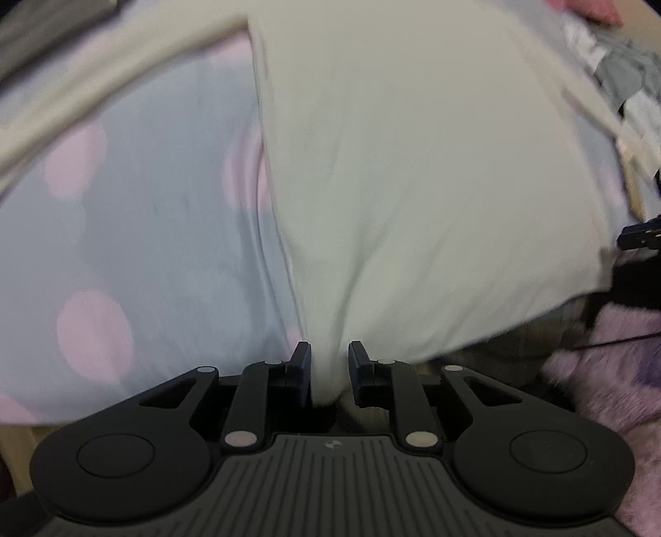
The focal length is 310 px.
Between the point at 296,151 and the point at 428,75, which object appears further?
the point at 428,75

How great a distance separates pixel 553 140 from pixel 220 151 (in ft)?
1.299

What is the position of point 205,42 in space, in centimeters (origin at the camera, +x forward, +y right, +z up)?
(22.5, -12.9, 23.6)

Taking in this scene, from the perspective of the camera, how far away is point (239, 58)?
0.230m

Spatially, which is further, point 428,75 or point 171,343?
point 428,75

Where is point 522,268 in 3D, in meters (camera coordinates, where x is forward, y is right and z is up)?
(0.258, 0.184, 0.007)

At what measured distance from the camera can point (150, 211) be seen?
204mm

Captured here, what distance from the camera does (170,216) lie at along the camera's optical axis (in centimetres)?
20.7

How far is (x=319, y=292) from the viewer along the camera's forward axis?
0.214m

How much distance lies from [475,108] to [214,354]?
34.4cm

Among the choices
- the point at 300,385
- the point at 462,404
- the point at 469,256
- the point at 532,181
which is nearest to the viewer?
the point at 462,404

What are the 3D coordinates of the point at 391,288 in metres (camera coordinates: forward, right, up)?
(0.221, 0.043, -0.009)

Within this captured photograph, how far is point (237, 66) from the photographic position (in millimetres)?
229

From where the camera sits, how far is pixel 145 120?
20.9 cm

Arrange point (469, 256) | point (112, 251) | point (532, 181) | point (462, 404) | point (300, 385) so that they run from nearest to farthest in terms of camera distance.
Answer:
point (462, 404)
point (300, 385)
point (112, 251)
point (469, 256)
point (532, 181)

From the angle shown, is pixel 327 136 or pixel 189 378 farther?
pixel 327 136

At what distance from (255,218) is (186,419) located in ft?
0.570

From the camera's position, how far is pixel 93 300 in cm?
19.0

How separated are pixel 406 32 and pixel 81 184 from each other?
1.225 ft

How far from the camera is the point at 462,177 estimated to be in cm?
25.5

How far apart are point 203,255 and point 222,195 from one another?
0.047 meters

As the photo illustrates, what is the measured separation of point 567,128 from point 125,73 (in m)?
0.561

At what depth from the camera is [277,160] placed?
222 millimetres
